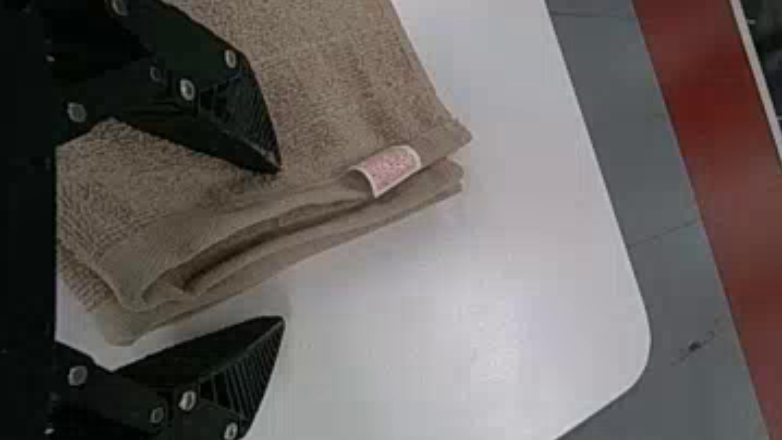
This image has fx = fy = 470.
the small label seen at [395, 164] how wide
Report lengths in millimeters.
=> 17 millimeters
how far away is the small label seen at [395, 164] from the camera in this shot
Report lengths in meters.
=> 0.217 meters
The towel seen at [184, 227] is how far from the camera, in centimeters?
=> 17.3 centimeters
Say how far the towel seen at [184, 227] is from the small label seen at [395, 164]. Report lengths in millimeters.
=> 90 millimeters
